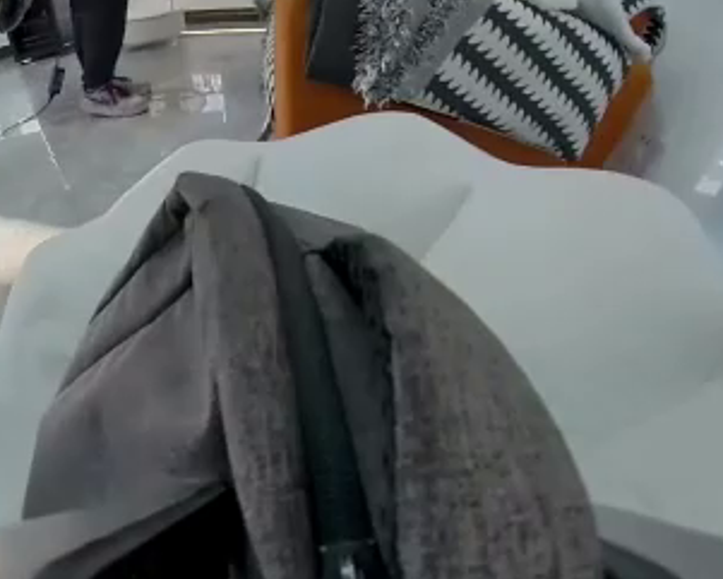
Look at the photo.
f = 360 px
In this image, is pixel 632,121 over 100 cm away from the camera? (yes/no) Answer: No.
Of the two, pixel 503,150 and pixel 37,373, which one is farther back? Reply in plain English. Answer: As for pixel 503,150 and pixel 37,373, the farther away is pixel 503,150.
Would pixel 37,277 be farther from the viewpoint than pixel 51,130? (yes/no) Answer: No.
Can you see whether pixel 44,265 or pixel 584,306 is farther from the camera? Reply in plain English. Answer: Comparing how far pixel 44,265 and pixel 584,306 are from the camera, the farther is pixel 44,265.
